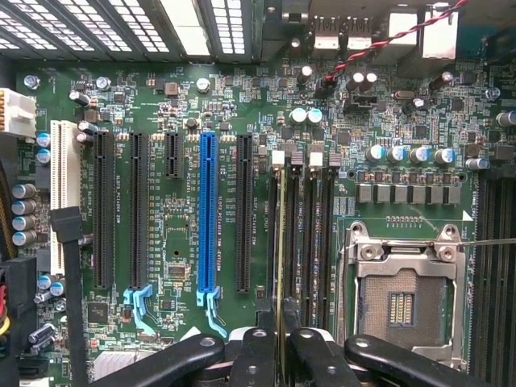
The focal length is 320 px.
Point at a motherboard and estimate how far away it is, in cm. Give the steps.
Position in the image: (231, 189)
Edge pixels: (34, 224), (475, 217)
Size in the image = √((475 − 34)² + (224 − 217)²) = 441 px
Actual size ≈ 26.6 cm
Depth = focal length × actual size / size in the image = 320 × 26.6 / 441 = 19.3 cm
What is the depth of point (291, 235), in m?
0.188
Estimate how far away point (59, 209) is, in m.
0.168
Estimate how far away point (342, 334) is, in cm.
19.0
